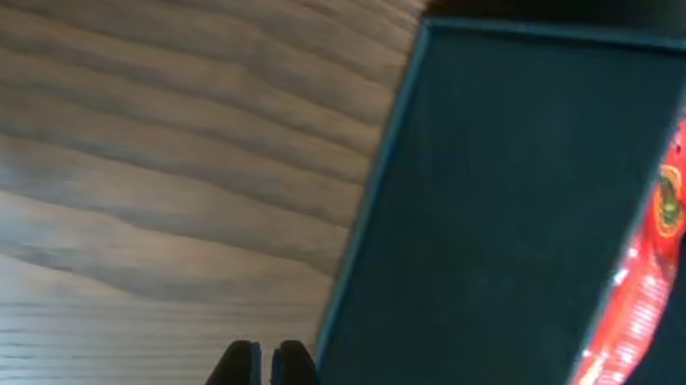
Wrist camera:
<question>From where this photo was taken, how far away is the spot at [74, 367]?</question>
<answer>15.6 centimeters.</answer>
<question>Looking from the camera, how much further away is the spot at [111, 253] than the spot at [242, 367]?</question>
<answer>7.0 centimeters.</answer>
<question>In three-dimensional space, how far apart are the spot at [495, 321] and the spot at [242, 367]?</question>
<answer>8.6 centimeters.</answer>
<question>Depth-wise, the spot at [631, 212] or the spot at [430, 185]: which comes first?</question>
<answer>The spot at [631, 212].</answer>
